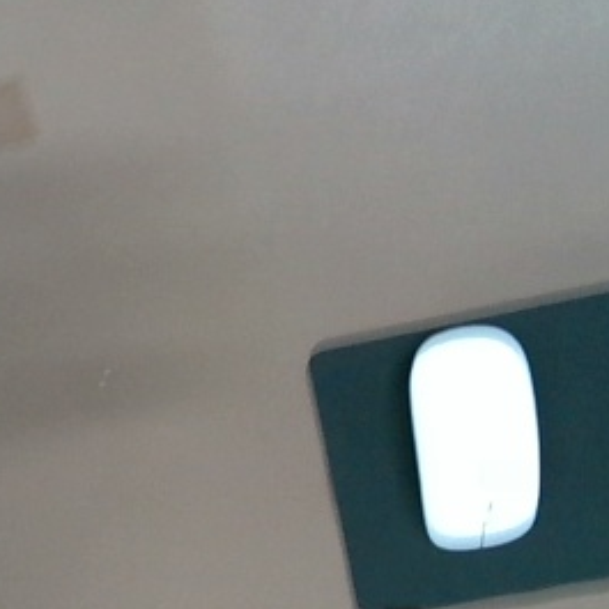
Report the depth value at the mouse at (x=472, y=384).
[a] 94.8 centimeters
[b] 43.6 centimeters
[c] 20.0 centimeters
[b]
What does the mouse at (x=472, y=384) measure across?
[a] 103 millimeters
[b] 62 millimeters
[b]
